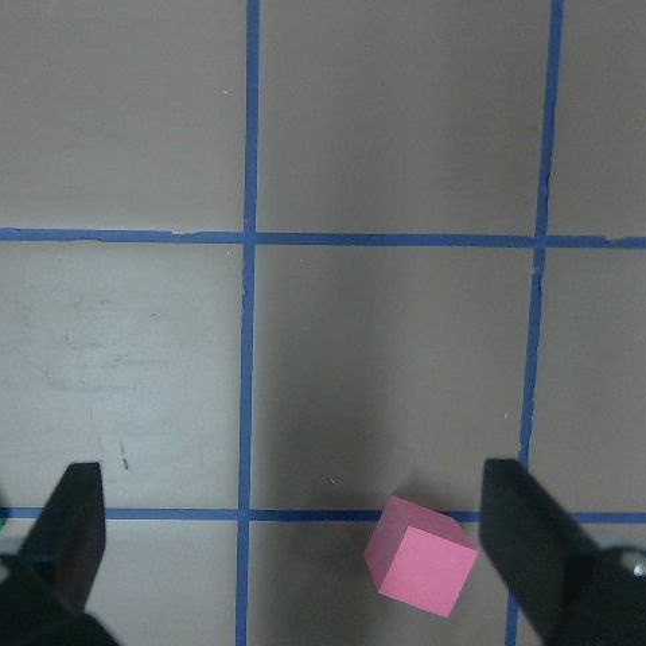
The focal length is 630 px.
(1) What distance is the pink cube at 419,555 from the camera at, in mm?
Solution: Around 480 mm.
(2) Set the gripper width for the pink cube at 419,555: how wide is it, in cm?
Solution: Around 8.0 cm across.
